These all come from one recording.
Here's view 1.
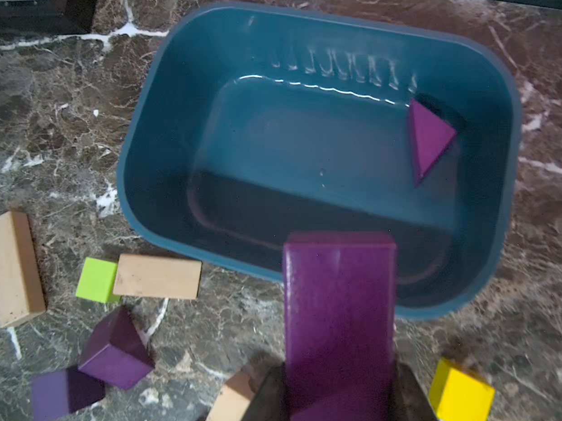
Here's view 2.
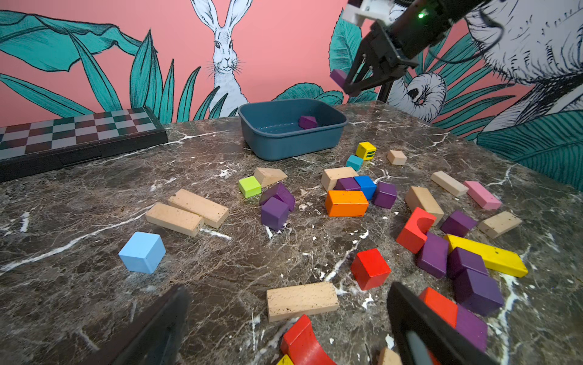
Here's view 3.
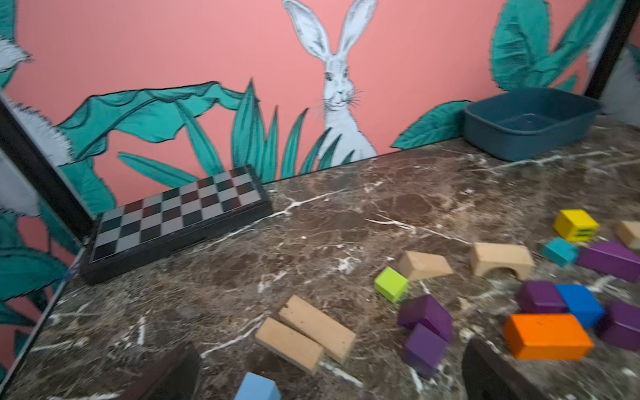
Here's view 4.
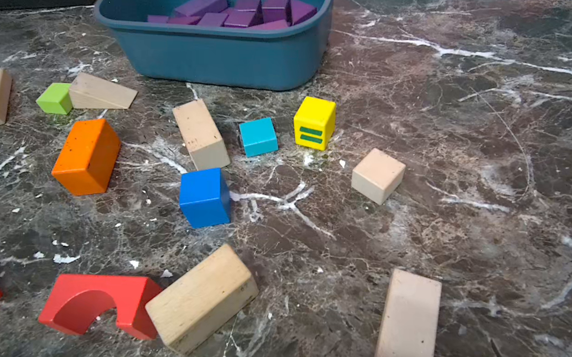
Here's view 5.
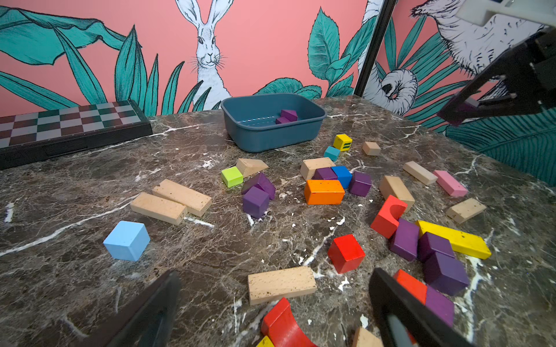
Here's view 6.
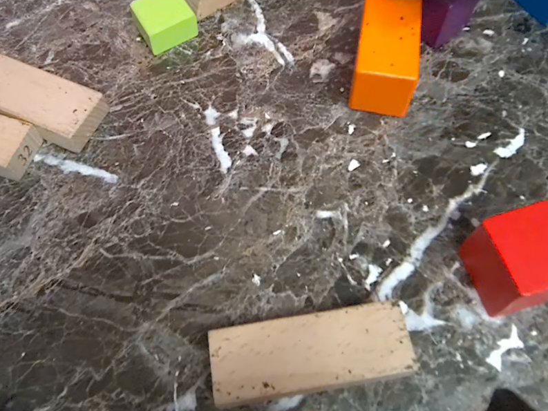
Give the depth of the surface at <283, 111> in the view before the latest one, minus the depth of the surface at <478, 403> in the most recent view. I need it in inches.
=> 14.0 inches
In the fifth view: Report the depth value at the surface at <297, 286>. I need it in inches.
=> around 8.4 inches
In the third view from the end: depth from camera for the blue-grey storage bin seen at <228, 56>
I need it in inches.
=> around 12.5 inches
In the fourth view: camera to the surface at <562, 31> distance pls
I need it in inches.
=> around 14.2 inches
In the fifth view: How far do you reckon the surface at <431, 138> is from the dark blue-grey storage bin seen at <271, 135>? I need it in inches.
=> around 19.9 inches
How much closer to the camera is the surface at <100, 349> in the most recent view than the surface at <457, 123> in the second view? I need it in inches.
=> 19.1 inches
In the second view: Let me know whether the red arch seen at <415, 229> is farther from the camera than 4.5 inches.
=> yes
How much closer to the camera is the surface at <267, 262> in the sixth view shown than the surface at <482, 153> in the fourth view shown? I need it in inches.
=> 2.1 inches
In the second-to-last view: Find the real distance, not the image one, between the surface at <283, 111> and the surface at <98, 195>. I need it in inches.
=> around 16.8 inches
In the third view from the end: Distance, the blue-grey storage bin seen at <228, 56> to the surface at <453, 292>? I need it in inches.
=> around 10.8 inches
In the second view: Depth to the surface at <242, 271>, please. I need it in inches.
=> around 9.6 inches
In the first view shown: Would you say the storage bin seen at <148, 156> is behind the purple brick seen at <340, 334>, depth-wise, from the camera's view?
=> yes
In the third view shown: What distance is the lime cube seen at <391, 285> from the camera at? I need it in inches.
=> around 12.8 inches
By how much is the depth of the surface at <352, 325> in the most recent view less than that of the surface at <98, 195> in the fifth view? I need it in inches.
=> 4.3 inches
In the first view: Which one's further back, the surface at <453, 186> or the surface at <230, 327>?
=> the surface at <230, 327>
